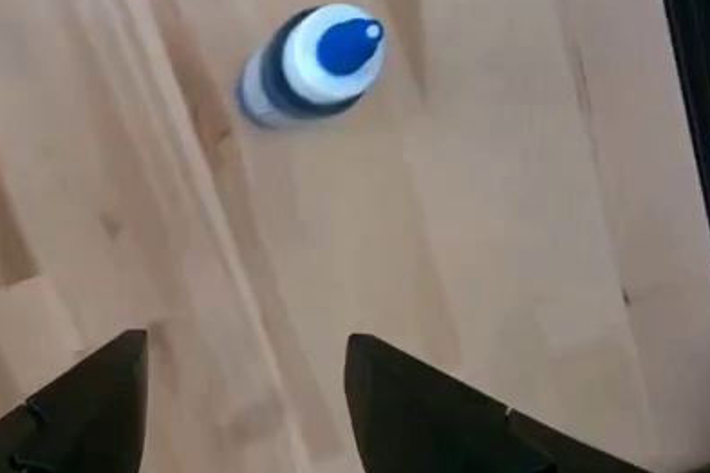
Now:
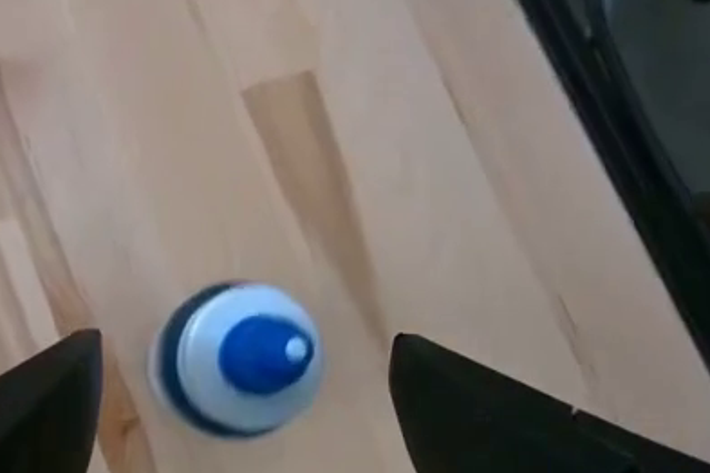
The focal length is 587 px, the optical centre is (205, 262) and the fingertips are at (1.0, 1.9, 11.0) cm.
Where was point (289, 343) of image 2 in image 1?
[369, 28]
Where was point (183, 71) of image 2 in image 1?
out of view
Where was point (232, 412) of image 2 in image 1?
[321, 89]
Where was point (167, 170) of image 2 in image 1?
out of view
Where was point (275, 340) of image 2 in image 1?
[359, 27]
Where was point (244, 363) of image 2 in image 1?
[335, 49]
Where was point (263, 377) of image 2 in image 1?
[349, 55]
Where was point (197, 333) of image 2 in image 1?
[303, 33]
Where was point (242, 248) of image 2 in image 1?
out of view
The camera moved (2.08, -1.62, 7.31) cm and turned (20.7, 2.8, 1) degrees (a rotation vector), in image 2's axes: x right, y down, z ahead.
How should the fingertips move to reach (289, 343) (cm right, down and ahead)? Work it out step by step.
Same point in image 1: (369, 28)
Lens distortion: small
Corrected for the turn = (369, 28) rotated by (-20.7, -2.8, -1) degrees = (326, 250)
Parallax in y = 250 - 343 = -93 px
Pixels from centre = 250 - 262 = -12 px
Depth = (focal length * move down - pixels from centre * move ahead) / parallax = (587 * (-1.62) - (-12) * 7.31) / (-93) = (-950.94 - (-87.72)) / (-93) = -863.22 / (-93) = 9.3 cm
Right of the camera = (x - centre x) * depth / focal length = (289 - 205) * 9.3 / 587 = 1.3 cm
Down from the camera = (y - centre y) * depth / focal length = (343 - 262) * 9.3 / 587 = 1.3 cm
From the fingertips = (right, down, depth) - fingertips = (1.3, 1.3, 9.3) - (1.0, 1.9, 11.0) = (0.3, -0.6, -1.7) cm
Between the fingers? maybe
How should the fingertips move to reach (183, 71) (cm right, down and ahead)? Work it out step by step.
Same point in image 1: out of view, so can't triangulate
Depth by eye ~ 22.5 cm
Right of the camera = (x - centre x) * depth / focal length = (183 - 205) * 22.5 / 587 = -0.8 cm
Down from the camera = (y - centre y) * depth / focal length = (71 - 262) * 22.5 / 587 = -7.3 cm
From the fingertips = (right, down, depth) - fingertips = (-0.8, -7.3, 22.5) - (1.0, 1.9, 11.0) = (-1.8, -9.2, 11.5) cm
Between the fingers? no
